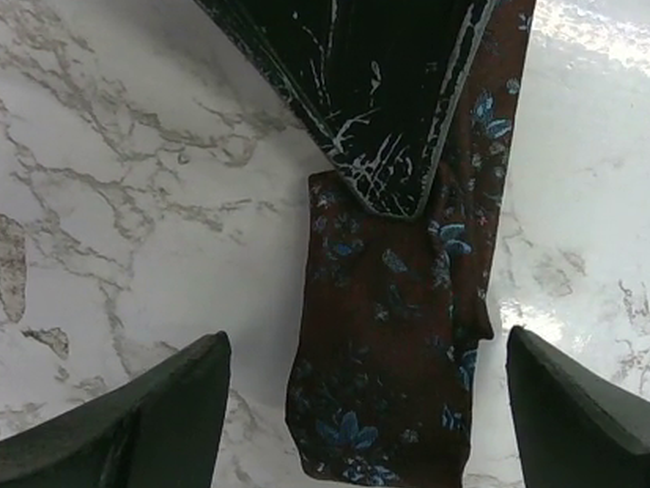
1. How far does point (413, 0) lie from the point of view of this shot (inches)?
4.1 in
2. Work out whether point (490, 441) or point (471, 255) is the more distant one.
point (490, 441)
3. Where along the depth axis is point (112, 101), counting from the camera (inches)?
5.7 in
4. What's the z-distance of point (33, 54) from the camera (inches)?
5.6 in
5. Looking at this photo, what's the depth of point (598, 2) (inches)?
5.5 in
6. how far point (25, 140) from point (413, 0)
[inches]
3.7 in
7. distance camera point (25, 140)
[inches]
5.7 in
